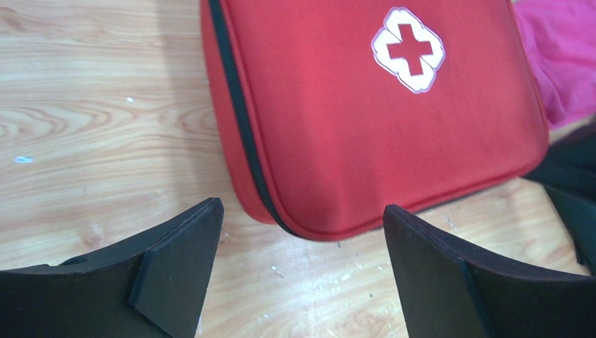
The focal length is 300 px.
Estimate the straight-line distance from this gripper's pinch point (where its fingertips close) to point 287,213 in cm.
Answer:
2.7

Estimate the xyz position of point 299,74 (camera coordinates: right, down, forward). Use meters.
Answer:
(-0.002, -0.060, 0.186)

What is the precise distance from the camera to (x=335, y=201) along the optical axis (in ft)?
0.603

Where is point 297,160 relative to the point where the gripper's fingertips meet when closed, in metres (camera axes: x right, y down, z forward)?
(-0.003, -0.025, 0.030)

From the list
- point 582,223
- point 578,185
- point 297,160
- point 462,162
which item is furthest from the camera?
point 582,223

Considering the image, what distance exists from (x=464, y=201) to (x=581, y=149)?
0.124m

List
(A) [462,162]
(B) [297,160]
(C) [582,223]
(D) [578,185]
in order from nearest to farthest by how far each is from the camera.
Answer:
1. (B) [297,160]
2. (A) [462,162]
3. (D) [578,185]
4. (C) [582,223]

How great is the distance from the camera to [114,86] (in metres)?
0.240

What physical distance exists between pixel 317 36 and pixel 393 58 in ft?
0.188

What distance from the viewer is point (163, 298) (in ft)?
0.300

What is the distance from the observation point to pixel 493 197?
0.360 metres

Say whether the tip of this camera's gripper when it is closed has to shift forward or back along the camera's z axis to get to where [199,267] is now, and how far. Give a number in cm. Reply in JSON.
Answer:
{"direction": "back", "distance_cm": 2.8}

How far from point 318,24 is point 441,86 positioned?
0.101 m

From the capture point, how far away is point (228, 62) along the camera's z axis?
17.4 cm

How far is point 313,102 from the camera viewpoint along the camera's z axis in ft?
0.614

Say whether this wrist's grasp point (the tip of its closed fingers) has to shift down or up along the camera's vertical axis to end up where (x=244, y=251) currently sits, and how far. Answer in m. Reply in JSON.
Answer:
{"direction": "down", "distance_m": 0.049}

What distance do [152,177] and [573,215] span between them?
48.8 centimetres

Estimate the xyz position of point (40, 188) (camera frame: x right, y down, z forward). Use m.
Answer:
(-0.190, 0.012, 0.216)

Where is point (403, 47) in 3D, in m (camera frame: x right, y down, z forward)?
(0.071, -0.088, 0.214)

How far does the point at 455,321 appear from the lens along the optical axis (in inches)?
3.16

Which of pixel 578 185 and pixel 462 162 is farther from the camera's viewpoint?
pixel 578 185

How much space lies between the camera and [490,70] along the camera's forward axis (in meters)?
0.239

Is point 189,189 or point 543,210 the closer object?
point 189,189

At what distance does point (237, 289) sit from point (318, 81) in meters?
0.178

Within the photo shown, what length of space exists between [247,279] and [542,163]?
0.274 meters

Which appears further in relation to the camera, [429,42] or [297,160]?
[429,42]

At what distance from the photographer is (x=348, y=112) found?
0.194 meters
